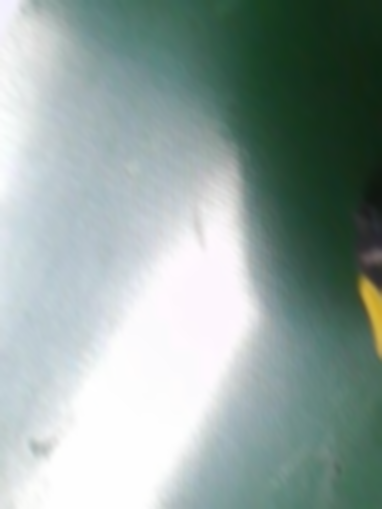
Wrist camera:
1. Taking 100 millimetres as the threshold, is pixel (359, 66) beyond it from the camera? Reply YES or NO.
YES
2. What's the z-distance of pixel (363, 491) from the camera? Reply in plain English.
157 millimetres or so.
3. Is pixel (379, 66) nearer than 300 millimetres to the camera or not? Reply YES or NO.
YES
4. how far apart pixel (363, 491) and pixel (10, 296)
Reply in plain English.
Estimated: 72 millimetres.
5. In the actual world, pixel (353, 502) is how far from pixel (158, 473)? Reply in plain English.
My estimate is 36 millimetres.
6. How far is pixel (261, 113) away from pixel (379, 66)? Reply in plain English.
It comes to 21 millimetres.
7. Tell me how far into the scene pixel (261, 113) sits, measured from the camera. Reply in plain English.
Roughly 155 millimetres from the viewpoint.
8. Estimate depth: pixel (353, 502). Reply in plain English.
Estimated at 157 millimetres.
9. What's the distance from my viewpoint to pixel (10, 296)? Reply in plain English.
Approximately 161 millimetres.
